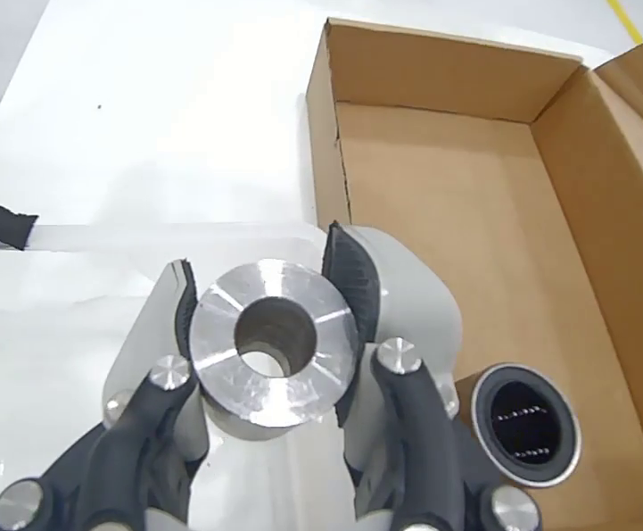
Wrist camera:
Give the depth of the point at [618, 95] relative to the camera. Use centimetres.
35.1 cm
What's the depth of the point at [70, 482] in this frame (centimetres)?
7.1 cm
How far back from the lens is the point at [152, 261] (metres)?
0.248 m
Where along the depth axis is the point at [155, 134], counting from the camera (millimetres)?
295 mm
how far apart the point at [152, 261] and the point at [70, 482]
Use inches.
7.5 in
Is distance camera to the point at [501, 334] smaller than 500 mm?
yes
